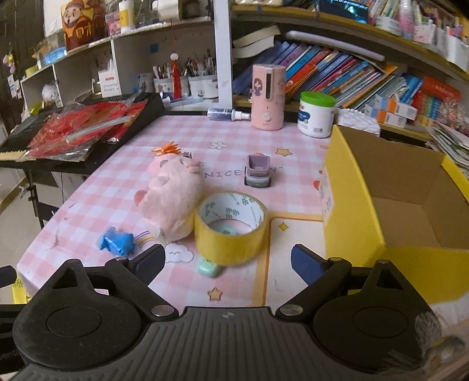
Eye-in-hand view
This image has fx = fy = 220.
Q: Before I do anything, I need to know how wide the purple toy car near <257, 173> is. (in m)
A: 0.044m
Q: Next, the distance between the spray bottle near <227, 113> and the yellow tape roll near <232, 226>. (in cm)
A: 38.2cm
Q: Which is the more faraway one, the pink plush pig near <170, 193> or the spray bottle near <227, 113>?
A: The spray bottle
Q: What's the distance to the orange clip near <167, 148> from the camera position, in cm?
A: 34.0cm
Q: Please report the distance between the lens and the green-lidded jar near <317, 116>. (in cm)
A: 46.7cm
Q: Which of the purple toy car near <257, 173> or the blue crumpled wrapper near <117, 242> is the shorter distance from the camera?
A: The blue crumpled wrapper
